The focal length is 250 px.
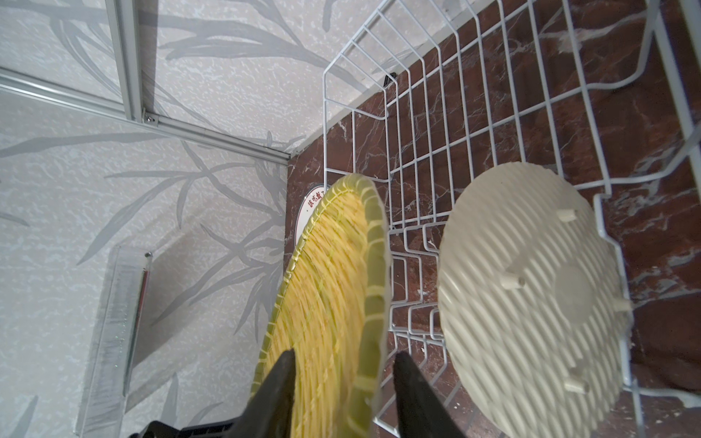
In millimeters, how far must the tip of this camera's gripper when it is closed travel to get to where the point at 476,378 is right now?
96

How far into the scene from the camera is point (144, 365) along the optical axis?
1.917ft

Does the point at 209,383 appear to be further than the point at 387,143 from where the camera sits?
Yes

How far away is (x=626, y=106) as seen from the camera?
209mm

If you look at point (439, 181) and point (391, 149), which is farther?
point (391, 149)

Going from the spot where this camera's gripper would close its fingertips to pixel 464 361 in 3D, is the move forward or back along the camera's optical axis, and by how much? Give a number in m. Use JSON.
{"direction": "forward", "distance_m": 0.047}

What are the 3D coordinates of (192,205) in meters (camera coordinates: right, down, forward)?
(-0.411, -0.039, 0.675)

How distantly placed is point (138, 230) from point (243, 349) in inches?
15.92

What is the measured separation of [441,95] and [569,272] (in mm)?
282

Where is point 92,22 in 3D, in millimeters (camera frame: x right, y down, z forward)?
(-400, -297, 393)

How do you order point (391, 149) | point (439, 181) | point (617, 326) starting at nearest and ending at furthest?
1. point (617, 326)
2. point (439, 181)
3. point (391, 149)

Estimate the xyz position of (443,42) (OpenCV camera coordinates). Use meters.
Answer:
(0.151, -0.248, 0.366)

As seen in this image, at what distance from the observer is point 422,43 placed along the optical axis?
15.88 inches

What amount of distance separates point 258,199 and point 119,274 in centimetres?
37.8

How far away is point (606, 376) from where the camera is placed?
15.7cm

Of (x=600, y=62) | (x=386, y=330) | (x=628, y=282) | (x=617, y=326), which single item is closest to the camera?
(x=386, y=330)

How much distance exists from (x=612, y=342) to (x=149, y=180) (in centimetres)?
83.1

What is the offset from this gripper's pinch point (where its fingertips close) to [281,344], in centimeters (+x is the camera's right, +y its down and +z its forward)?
(-5.1, 4.4, 10.8)

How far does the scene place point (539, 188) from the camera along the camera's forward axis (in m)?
0.18

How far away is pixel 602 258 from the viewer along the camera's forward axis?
0.572 ft

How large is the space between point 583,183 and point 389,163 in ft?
0.82

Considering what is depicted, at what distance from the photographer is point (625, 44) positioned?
21.4 cm

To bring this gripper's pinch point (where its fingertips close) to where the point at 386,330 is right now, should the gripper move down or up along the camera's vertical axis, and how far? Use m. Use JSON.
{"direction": "up", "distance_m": 0.019}

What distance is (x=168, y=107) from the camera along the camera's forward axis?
1.966 feet

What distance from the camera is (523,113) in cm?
26.9

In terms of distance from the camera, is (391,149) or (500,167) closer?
(500,167)

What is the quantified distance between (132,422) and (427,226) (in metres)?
0.77
